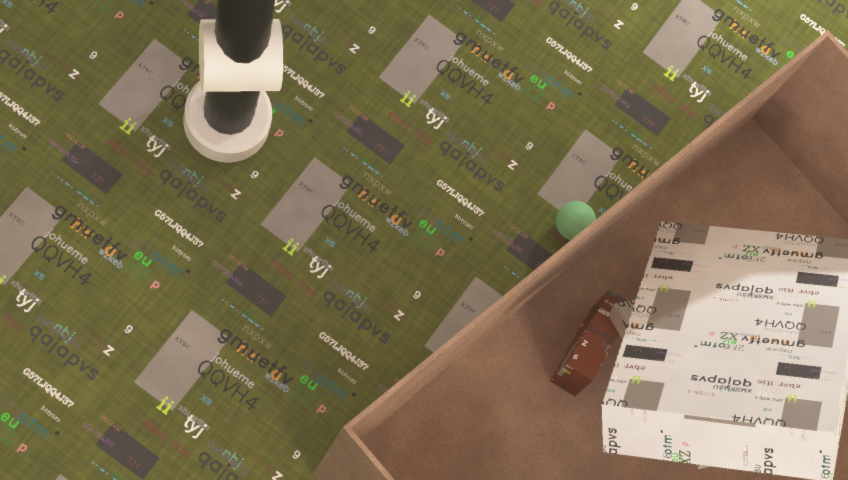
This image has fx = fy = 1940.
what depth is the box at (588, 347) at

Measured from the camera, the box at (588, 347) is 6.0 feet away.

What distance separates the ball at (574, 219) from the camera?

The range from the camera to the ball at (574, 219) is 6.3 feet.

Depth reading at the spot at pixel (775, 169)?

The spot at pixel (775, 169) appears at a camera distance of 6.6 feet.

